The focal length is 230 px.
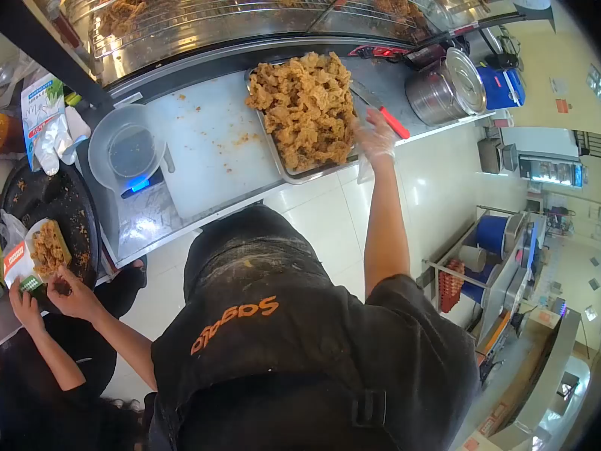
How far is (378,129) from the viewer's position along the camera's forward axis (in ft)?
1.404

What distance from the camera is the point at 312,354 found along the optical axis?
150 millimetres

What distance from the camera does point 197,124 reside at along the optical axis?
42.5 centimetres

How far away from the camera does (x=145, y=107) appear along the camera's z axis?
0.367 meters

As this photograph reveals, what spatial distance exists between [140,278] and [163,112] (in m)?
1.130

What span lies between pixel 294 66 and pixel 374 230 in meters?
0.362

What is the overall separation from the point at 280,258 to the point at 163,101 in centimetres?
42.2

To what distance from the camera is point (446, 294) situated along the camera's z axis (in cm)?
200.5

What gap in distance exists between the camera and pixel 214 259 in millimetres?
402

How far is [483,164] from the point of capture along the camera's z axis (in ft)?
8.282

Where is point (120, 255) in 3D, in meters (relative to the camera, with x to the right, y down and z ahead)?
(-0.410, 0.068, 0.406)

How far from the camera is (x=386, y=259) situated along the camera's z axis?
400mm

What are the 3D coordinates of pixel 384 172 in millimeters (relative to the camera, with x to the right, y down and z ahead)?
(166, -104, 430)

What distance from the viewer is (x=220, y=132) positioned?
1.459 ft

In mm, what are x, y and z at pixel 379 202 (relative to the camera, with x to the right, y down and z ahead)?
(155, -44, 431)
